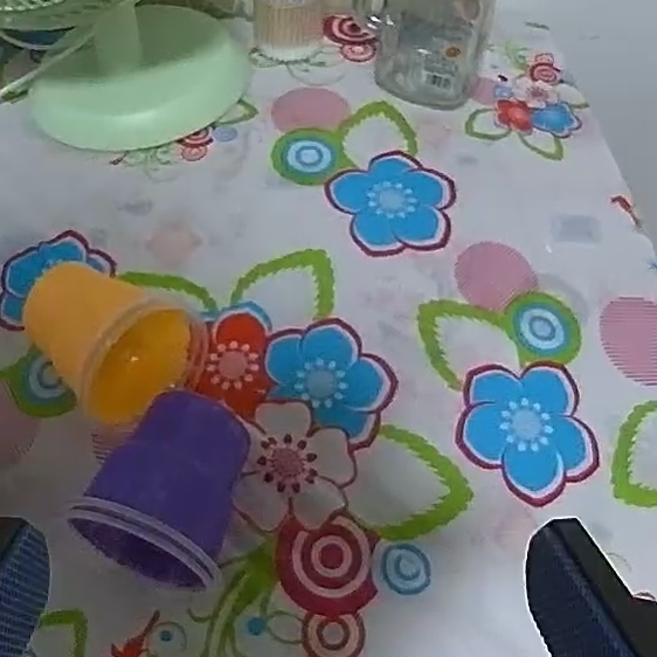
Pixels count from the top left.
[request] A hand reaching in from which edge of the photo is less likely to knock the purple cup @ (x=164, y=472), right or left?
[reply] right
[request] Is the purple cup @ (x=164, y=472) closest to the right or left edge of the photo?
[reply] left
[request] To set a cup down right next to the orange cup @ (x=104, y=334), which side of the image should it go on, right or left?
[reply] left
